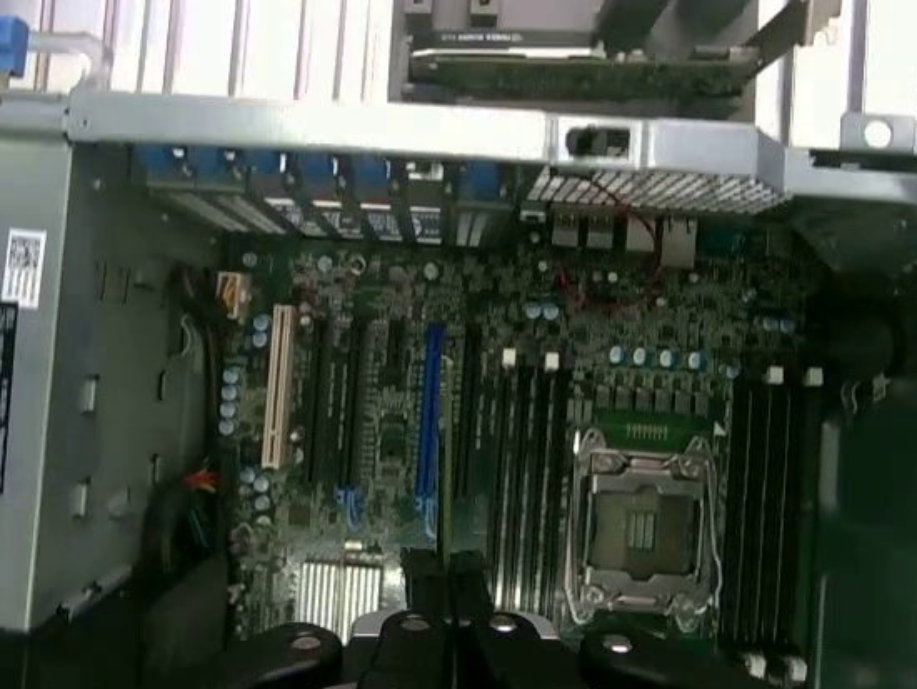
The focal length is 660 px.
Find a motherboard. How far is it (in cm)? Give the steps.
Location: (574, 404)
Edges: (219, 422), (809, 434)
Span in the image = √((809 - 219)² + (434 - 422)²) = 590 px
True span ≈ 31.3 cm
Distance = focal length × true span / span in the image = 660 × 31.3 / 590 = 35.0 cm
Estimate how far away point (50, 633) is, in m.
0.22
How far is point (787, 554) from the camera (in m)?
0.34
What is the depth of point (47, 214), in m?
0.22
